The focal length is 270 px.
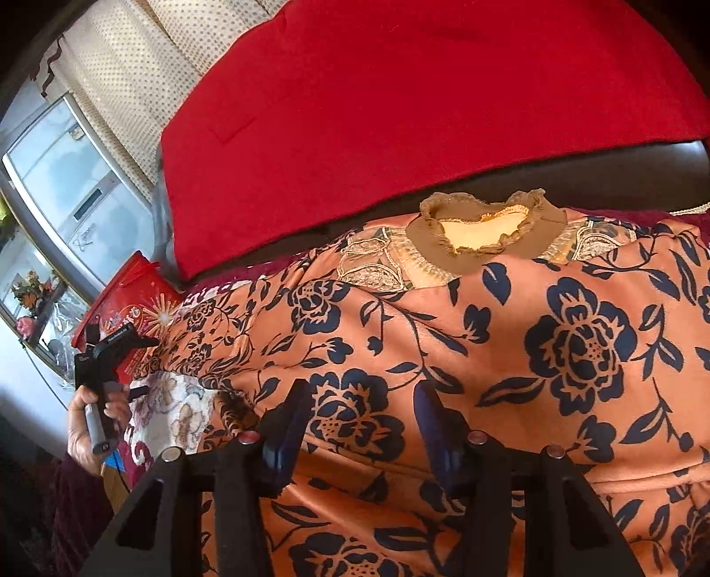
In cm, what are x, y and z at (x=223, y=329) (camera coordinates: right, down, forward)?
(-18.6, 2.4, 33.7)

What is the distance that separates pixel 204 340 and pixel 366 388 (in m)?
0.30

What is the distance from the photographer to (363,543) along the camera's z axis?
8.7cm

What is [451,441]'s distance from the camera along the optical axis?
7.5 cm

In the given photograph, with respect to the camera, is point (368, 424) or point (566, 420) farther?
point (368, 424)

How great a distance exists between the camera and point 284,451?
7.4 centimetres

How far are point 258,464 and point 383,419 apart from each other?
8.4 cm

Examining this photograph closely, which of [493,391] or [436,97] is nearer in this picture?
[493,391]

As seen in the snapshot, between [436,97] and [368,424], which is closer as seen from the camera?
[368,424]

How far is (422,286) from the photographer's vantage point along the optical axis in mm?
201

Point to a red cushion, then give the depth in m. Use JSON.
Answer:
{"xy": [421, 98], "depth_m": 0.275}

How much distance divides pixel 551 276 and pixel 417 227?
0.14 meters

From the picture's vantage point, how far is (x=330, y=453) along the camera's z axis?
137 millimetres

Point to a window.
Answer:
[65,178]

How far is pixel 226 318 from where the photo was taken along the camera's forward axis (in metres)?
0.35

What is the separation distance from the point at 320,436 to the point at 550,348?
0.451 feet

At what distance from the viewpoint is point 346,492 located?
12.1 centimetres

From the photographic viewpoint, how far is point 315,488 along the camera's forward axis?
11.7cm

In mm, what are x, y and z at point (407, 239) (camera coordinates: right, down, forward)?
(41, -63, 233)
